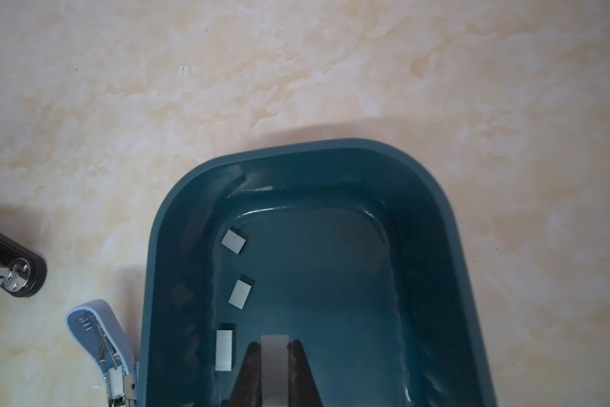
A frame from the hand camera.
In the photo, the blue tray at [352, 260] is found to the right of the gripper.
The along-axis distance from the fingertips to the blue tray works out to 8.4 cm.
